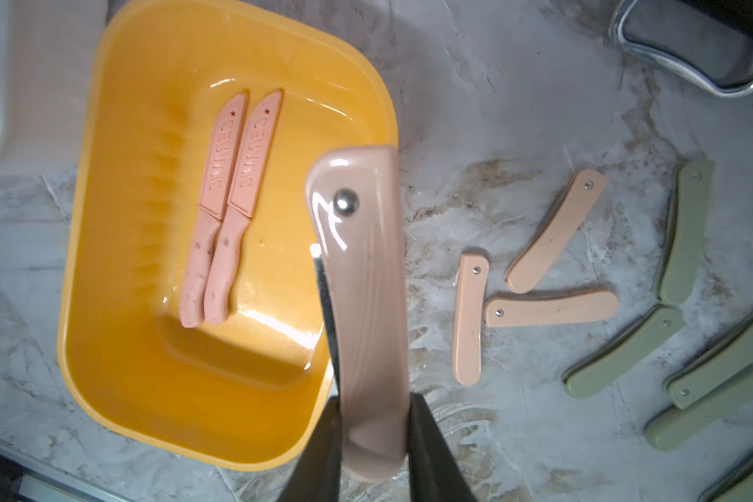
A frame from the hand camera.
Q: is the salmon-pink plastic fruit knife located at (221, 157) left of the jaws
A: yes
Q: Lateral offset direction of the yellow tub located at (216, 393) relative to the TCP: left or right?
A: left
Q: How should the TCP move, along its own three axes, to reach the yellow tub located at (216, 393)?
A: 4.7 inches left, 3.6 inches down, 3.0 inches forward
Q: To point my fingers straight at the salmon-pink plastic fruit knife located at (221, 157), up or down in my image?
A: up
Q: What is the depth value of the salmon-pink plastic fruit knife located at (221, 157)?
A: 8.0 inches
